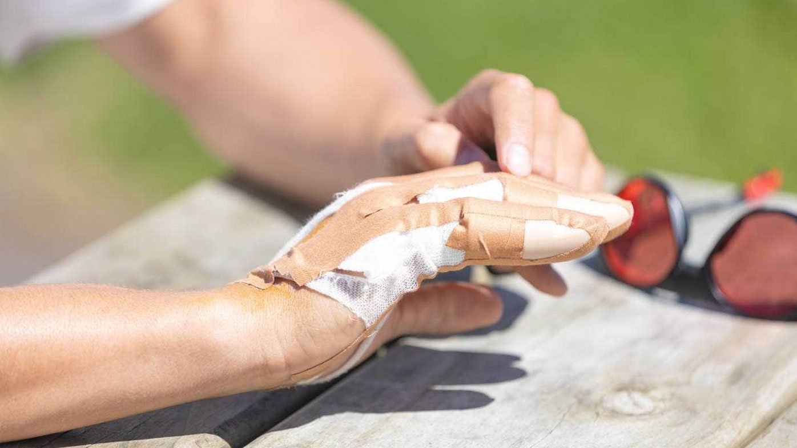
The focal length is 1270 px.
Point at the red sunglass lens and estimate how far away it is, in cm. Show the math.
Location: (644, 237)
Edge pixels: (638, 286), (649, 180)
Span in pixels = sqrt((649 - 638)^2 + (286 - 180)^2) = 107 px
Actual span: about 5.5 cm
Depth = focal length * actual span / span in pixels = 1270 * 5.5 / 107 = 65.3 cm
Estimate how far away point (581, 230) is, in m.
0.51
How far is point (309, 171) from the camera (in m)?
0.74
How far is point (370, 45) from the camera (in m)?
0.76
